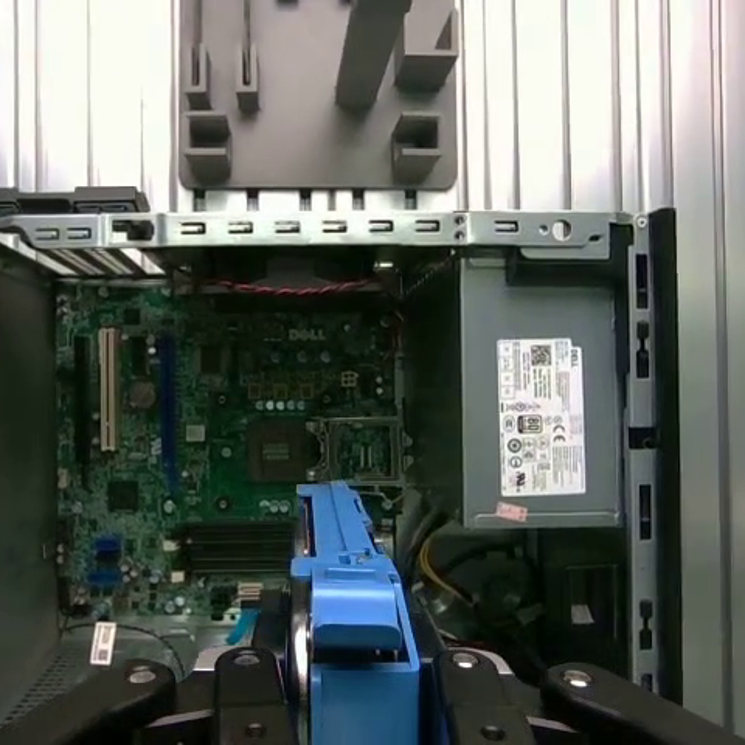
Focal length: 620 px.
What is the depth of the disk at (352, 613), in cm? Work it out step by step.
Physical span: about 2.4 cm
Opposite edges: (292, 613), (408, 613)
Span in the image = 408 - 292 = 116 px
Distance = focal length * physical span / span in the image = 620 * 2.4 / 116 = 12.8 cm
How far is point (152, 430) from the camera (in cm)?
43.9
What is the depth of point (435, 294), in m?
0.352
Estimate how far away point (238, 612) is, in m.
0.439
